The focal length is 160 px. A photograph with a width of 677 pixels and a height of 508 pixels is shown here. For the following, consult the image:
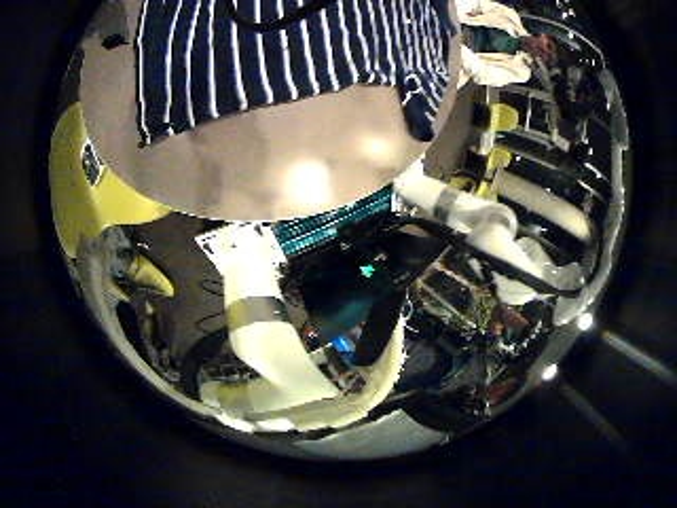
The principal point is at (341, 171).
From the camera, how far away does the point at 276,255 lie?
0.30 meters

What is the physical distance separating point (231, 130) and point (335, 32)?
0.18 meters

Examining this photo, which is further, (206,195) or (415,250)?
(415,250)

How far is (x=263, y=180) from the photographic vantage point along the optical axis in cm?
19.3

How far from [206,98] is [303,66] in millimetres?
116

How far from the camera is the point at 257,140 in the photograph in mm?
174

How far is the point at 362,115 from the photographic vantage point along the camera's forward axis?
237 mm

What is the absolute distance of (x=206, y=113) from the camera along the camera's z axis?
4.93 inches

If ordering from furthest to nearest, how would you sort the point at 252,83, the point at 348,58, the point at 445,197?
the point at 445,197 > the point at 348,58 > the point at 252,83

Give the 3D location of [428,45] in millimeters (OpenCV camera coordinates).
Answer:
(189, -273, 259)

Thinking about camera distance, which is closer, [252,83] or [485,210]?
[252,83]

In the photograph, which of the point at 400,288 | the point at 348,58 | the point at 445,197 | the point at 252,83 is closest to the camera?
the point at 252,83

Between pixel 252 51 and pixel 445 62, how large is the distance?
0.39 meters

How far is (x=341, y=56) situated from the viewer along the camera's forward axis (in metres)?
0.19

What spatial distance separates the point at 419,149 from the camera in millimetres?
348

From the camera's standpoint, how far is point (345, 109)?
21.9 centimetres

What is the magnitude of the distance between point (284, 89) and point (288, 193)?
0.14m

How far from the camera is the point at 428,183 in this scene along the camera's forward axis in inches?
15.28

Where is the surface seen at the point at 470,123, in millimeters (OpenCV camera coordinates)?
(2247, -825, 2217)

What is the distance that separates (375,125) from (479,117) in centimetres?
308.5

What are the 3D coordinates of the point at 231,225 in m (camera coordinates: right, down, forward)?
(-0.189, 0.094, 0.235)

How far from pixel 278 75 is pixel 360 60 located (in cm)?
11.9

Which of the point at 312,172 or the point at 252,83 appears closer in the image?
the point at 252,83
